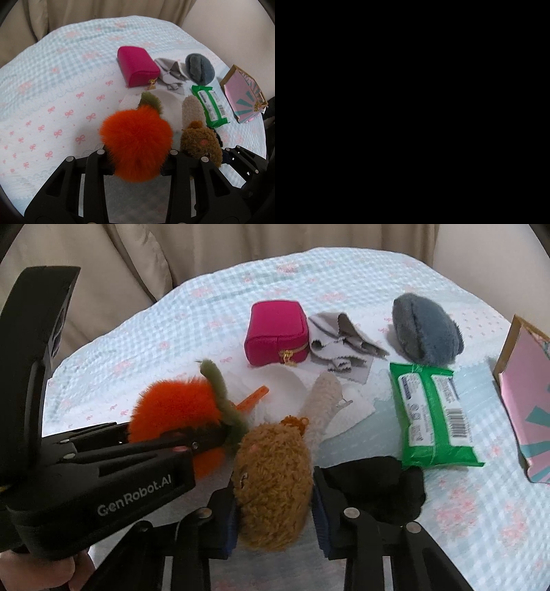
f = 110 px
[request] How far off is the orange pom-pom at (136, 145) from whoever took this picture?
[reply] 0.072m
[request] Tell me how far into the scene point (210, 145) sits, measured from the camera.
[reply] 0.093m
[request] How far into the scene is point (88, 23), counting from the camera?
[reply] 0.314m
[request] Which object lies further away from the lens, point (203, 84) or point (104, 165)?
[reply] point (203, 84)
[request] Give me the depth of point (224, 123).
[reply] 0.185m
[request] Taking depth into account, what's the distance between the orange pom-pom at (136, 145) and point (88, 23)?
[reply] 0.500m
[request] For this image, determine the depth of point (164, 19).
[reply] 0.671m
[request] What's the distance to point (195, 149) from the camera position?
[reply] 0.100m
